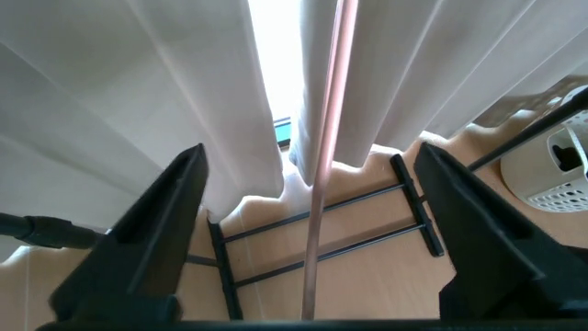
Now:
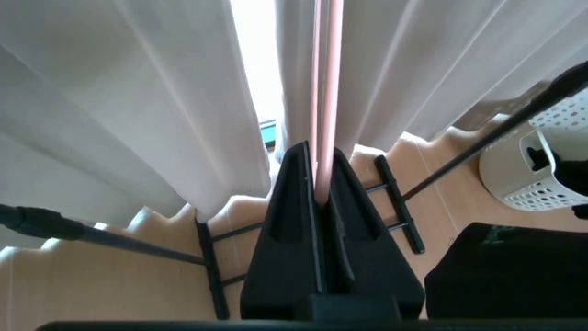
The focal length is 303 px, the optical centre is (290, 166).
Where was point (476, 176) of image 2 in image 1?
[498, 176]
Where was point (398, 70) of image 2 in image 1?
[418, 66]
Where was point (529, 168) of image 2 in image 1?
[558, 168]
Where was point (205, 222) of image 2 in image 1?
[217, 223]
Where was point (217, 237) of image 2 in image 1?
[230, 238]
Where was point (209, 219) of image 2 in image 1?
[221, 220]
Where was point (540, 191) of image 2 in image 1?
[570, 193]
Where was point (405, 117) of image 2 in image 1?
[425, 115]
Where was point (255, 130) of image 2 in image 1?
[270, 128]
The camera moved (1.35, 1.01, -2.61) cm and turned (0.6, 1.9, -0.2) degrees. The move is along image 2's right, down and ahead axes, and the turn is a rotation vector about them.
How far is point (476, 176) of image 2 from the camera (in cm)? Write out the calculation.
In image 1: (498, 176)
Lens distortion: small
With the camera's turn undone = (498, 176) rotated by (-0.6, -1.9, 0.2) degrees = (484, 180)
Parallax in x = 484 - 476 = 8 px, too small to triangulate
Estimated depth: about 122.8 cm
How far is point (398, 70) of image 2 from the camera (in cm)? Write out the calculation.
In image 1: (418, 66)
Lens distortion: small
With the camera's turn undone = (418, 66) rotated by (-0.6, -1.9, 0.2) degrees = (406, 71)
Parallax in x = 406 - 398 = 8 px, too small to triangulate
Estimated depth: about 76.6 cm
